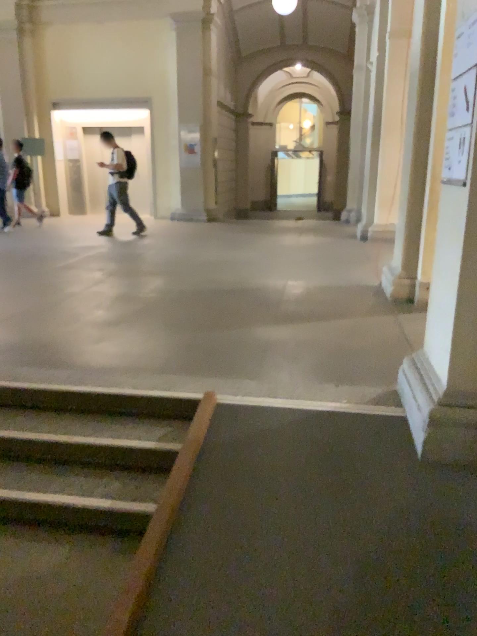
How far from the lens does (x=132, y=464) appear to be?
2730mm

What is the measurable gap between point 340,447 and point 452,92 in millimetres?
1692

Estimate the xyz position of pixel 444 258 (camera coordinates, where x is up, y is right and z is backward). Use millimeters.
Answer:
(246, 967, -2482)

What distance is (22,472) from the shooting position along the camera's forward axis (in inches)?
106

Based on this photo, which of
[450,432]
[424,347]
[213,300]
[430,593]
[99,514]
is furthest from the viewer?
[213,300]

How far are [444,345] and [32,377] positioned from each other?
7.67ft

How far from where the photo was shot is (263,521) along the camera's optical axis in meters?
2.03

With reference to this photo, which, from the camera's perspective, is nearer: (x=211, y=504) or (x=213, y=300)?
(x=211, y=504)

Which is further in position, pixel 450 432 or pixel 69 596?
pixel 450 432

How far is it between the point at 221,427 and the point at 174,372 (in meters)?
0.72

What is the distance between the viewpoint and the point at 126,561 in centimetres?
226

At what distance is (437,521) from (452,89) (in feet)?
6.05

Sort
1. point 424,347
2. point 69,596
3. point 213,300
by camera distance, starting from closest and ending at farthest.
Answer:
point 69,596 < point 424,347 < point 213,300

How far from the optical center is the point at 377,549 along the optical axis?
74.3 inches

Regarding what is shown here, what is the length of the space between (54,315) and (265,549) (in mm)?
3123

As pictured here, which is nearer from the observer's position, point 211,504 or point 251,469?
point 211,504

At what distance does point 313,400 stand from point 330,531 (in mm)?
991

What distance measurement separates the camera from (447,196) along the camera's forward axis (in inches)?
98.7

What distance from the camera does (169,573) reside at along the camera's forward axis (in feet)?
5.93

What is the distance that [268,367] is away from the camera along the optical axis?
3.34m

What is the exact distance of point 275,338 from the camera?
12.8ft

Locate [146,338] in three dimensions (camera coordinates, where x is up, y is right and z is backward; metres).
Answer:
(-0.20, -0.67, -3.90)

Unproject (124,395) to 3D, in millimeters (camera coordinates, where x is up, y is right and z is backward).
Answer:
(-473, -638, -2996)
